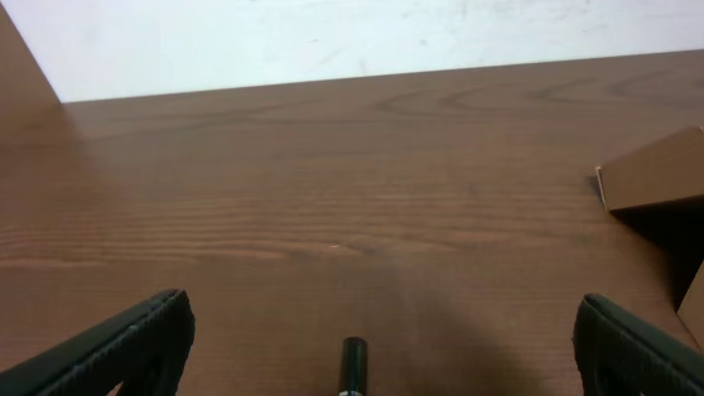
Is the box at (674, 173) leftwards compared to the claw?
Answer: no
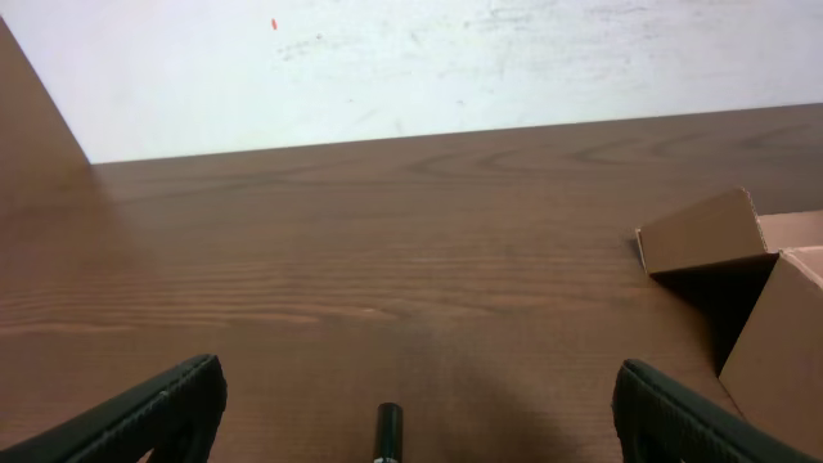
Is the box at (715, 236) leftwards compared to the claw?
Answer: no
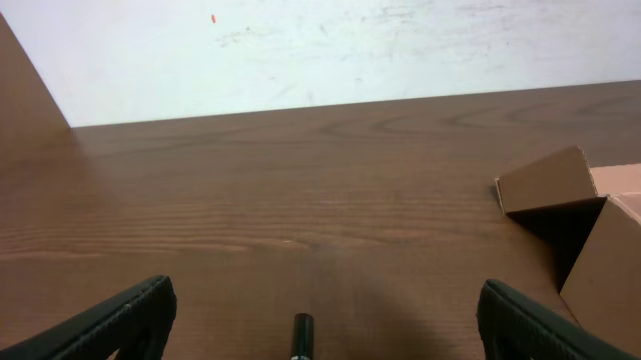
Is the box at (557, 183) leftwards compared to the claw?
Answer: no
